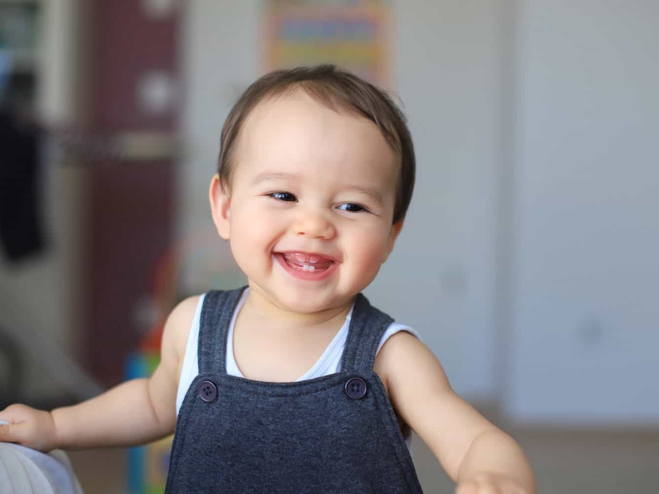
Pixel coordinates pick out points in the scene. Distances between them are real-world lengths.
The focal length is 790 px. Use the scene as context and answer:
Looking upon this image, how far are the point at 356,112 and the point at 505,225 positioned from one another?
2670 millimetres

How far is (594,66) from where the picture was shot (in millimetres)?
3032

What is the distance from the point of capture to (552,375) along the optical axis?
10.0 ft

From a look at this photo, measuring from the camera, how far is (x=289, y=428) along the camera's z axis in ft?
2.30

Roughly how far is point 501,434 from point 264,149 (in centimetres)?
33

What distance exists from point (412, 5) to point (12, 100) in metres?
1.77

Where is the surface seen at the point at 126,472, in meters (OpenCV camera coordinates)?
(-0.57, 0.64, 2.25)

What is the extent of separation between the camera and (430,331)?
11.6ft

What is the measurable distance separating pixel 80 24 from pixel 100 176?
664 mm

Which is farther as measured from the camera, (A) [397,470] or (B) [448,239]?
(B) [448,239]

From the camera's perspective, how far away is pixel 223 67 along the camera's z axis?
3505 mm

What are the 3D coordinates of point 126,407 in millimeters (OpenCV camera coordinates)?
(-205, 163, 805)

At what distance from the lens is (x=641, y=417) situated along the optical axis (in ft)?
9.93

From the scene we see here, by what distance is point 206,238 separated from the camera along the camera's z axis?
2794 mm

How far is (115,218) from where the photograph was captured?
3.66m

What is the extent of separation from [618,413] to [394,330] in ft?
8.45

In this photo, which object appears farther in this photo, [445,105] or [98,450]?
[445,105]

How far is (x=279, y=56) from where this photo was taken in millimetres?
3503

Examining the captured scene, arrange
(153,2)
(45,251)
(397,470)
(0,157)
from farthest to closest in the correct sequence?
(153,2) > (45,251) > (0,157) > (397,470)

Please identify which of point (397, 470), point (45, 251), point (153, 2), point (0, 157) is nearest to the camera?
point (397, 470)

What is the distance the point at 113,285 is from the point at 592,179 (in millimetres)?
2168

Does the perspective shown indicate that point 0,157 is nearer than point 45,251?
Yes

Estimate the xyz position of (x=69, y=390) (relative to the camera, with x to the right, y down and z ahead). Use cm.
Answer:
(-104, 58, 319)
